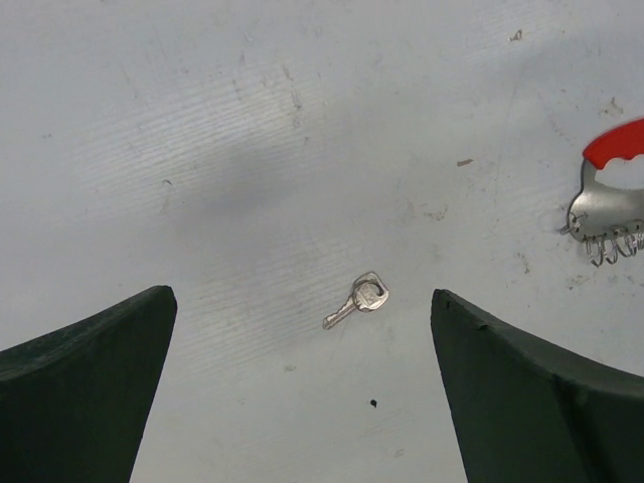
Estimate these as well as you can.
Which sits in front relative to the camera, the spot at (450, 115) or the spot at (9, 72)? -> the spot at (9, 72)
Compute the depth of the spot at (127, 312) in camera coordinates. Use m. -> 0.113 meters
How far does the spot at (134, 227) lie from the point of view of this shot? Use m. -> 0.276 meters
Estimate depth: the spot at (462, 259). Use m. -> 0.326 meters
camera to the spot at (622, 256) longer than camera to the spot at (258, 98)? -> yes
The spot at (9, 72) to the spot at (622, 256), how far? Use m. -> 0.450 meters
